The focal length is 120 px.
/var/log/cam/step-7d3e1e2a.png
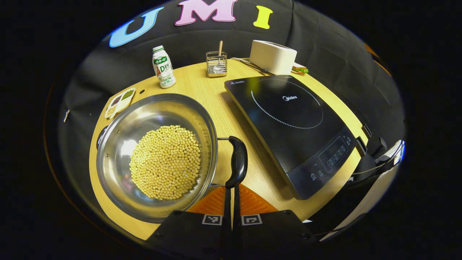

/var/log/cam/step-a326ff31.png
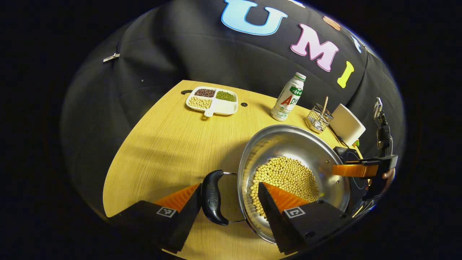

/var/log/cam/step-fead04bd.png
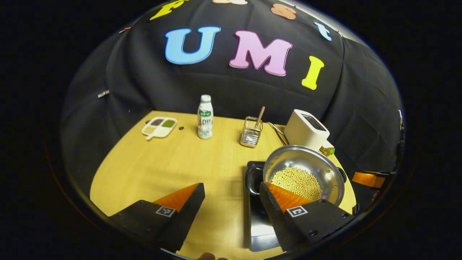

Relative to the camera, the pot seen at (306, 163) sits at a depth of 31.8 cm.
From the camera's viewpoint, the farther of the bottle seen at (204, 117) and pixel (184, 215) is the bottle seen at (204, 117).
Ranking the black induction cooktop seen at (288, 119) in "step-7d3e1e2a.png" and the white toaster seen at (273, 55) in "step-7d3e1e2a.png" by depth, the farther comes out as the white toaster.
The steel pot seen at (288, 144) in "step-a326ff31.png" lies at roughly 25.6 cm from the camera.
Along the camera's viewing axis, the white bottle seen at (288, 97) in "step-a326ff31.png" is 32.8 cm out.
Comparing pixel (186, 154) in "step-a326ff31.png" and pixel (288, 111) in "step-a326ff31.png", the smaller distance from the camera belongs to pixel (186, 154) in "step-a326ff31.png".
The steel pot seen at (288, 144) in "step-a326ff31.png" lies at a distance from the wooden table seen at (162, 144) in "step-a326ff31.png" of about 29.0 cm.
